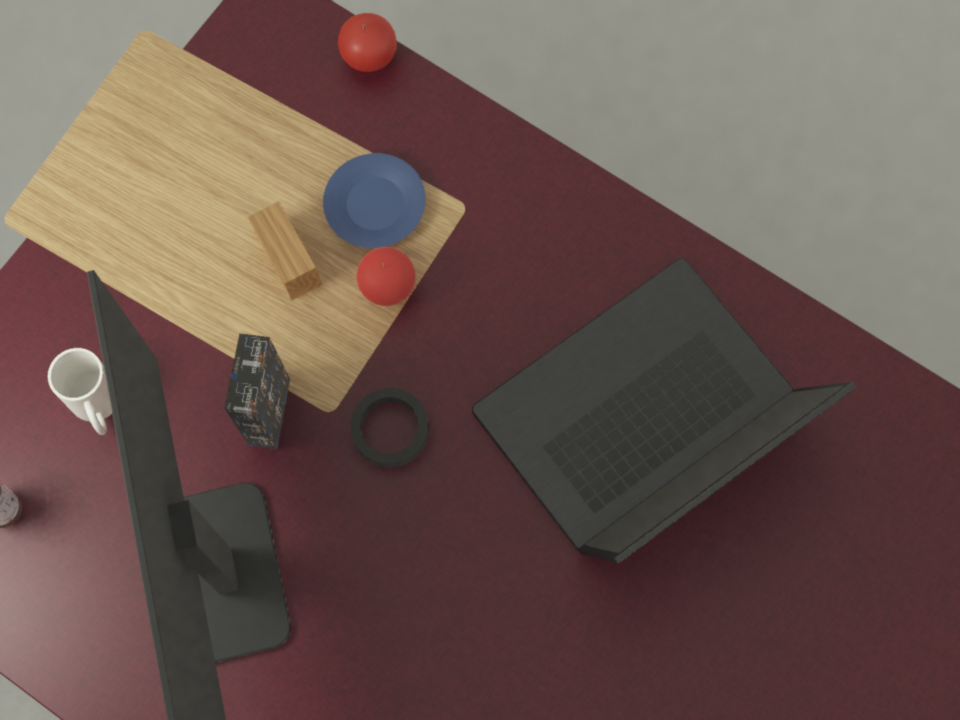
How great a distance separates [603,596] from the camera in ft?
7.226

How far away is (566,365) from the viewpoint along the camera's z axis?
2.286 metres

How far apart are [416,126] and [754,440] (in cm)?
67.0

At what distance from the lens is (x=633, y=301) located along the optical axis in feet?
7.578

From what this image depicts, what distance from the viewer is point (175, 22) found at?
3.350m

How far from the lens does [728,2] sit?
331.3cm

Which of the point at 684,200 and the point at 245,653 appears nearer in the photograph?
the point at 245,653

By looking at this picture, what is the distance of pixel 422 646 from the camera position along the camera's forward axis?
2193mm

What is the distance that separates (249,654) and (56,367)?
0.444m

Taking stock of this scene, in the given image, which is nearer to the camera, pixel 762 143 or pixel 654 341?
pixel 654 341

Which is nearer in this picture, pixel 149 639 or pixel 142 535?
pixel 142 535

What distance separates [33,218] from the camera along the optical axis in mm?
2396

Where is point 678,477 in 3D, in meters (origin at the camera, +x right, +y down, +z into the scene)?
(0.252, 0.149, 2.211)

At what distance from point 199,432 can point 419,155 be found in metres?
0.486

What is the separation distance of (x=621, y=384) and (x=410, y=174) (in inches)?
16.23

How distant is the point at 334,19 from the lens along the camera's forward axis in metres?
2.472

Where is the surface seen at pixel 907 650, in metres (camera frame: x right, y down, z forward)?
(0.532, 0.361, 2.166)

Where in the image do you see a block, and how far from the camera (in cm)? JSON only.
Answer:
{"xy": [285, 250], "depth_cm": 229.4}

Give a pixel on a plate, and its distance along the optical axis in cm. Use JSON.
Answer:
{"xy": [374, 200], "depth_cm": 237.8}
